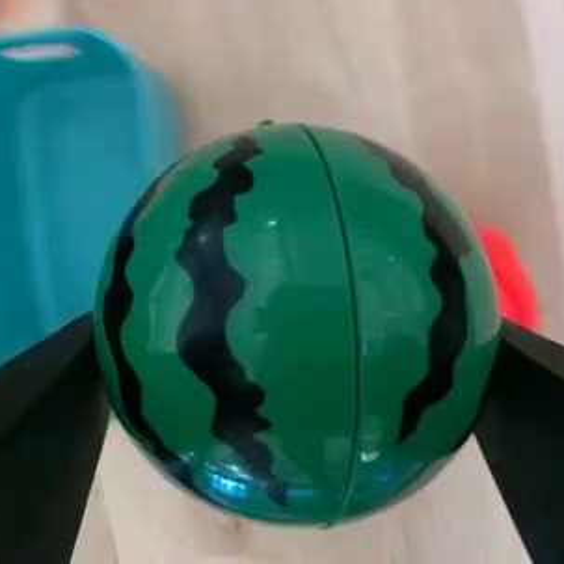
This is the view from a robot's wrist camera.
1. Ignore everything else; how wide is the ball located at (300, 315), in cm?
5.1 cm
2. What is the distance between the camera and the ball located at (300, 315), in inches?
2.6 in
